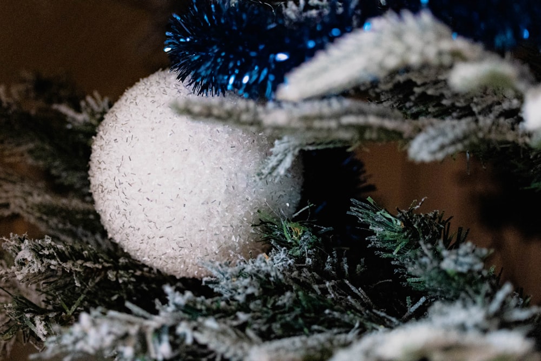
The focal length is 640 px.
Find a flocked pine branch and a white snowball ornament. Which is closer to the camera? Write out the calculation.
Flocked pine branch: pixel (378, 55), depth ≈ 17.2 cm
White snowball ornament: pixel (181, 181), depth ≈ 24.9 cm
Comparison: 17.2 < 24.9
Answer: flocked pine branch
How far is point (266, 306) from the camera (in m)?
0.225
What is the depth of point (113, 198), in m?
0.262
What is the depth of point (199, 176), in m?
0.248
